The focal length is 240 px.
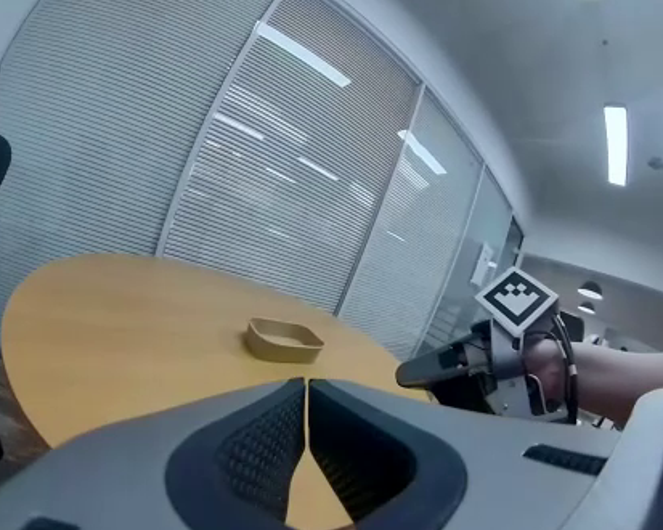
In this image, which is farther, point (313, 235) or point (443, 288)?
point (443, 288)

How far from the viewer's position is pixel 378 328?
215.4 centimetres

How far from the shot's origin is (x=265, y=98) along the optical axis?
1163 millimetres

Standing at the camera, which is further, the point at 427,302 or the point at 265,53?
the point at 427,302

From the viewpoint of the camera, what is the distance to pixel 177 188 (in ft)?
3.282

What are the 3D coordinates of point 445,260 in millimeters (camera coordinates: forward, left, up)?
(2504, -1225, 45)

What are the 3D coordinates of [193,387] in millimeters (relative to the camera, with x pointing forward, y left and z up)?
(316, 212, -193)

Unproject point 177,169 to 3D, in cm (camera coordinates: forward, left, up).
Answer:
(99.3, 73.7, 47.0)

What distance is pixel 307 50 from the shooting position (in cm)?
120.9

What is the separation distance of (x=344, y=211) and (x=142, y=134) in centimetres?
126.1

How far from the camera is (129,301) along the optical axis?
45.3 cm

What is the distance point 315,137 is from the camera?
54.72 inches

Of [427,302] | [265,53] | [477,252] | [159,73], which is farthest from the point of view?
[477,252]

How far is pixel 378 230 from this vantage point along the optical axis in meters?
1.862

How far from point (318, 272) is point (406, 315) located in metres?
1.195

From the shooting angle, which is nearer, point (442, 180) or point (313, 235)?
point (313, 235)

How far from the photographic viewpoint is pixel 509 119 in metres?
2.493

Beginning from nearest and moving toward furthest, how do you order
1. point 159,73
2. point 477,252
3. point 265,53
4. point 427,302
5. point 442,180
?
point 159,73, point 265,53, point 442,180, point 427,302, point 477,252

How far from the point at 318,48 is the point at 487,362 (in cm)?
180.9

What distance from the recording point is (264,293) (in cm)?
105.1

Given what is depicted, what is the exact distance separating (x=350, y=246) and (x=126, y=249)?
4.525 feet

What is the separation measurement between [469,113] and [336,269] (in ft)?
7.456

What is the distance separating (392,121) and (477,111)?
1461 mm
